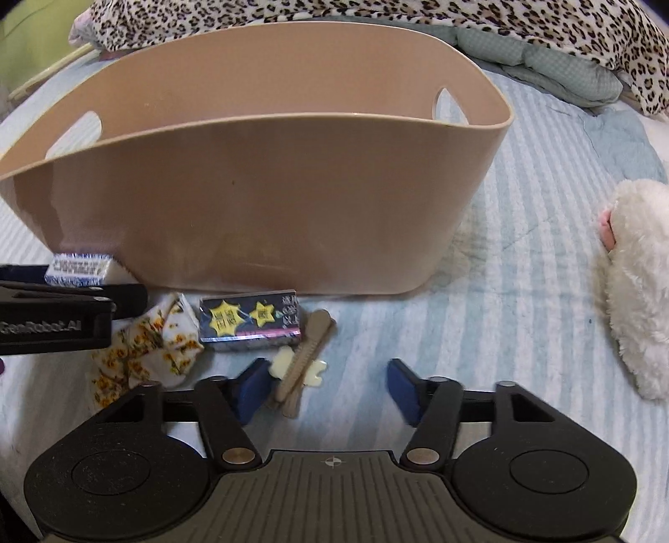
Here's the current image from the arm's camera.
- Please verify whether the lens is less than 5 centimetres from the spot at pixel (289, 177).
1. No
2. Yes
- 1
- Please verify whether the lens is less than 9 centimetres from the floral scrunchie @ (141, 346).
1. No
2. Yes
- 1
- What's the depth of the basket @ (259, 200) in this frame?
1. 7.3 centimetres
2. 5.0 centimetres
3. 10.8 centimetres
4. 3.4 centimetres
- 3
